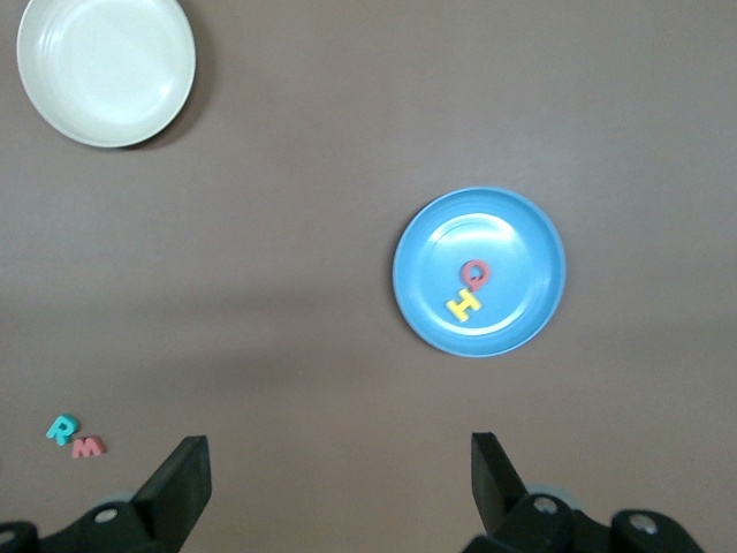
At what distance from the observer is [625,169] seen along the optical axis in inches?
20.73

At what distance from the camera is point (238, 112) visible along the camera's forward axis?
0.524 metres

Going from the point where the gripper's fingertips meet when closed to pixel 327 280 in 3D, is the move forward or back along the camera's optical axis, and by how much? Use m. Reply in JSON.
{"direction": "forward", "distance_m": 0.378}

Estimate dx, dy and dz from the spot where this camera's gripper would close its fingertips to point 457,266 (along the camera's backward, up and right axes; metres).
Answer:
(-0.367, 0.074, 0.114)

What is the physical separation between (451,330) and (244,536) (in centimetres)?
38.1

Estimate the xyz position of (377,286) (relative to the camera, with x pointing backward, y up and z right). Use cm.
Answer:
(-54.1, -1.0, 0.7)

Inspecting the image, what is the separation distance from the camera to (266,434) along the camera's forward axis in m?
0.561

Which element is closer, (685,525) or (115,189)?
(115,189)

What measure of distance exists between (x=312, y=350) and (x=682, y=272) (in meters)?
0.461

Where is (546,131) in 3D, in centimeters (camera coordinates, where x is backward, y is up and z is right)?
(-52.3, 17.3, 20.7)

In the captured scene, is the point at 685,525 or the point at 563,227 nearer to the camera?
the point at 563,227

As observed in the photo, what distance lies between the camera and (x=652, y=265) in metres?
0.536

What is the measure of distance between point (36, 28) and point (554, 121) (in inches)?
23.75

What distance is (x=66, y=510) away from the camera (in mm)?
573

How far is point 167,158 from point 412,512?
53.6 centimetres

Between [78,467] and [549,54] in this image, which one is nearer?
[549,54]

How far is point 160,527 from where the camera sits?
4.52 inches

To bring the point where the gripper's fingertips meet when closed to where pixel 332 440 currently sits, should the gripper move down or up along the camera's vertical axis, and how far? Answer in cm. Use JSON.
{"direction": "down", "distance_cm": 14.5}

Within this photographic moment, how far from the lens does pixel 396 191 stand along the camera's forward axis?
0.531 meters

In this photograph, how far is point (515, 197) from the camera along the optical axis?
507 mm

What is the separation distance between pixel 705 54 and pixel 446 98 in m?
0.304

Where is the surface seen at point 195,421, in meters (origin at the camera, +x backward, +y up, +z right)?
(-0.560, -0.180, -0.222)

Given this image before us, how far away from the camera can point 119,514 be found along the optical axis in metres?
0.103

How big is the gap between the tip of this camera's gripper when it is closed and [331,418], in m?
0.413

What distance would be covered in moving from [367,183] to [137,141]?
269mm
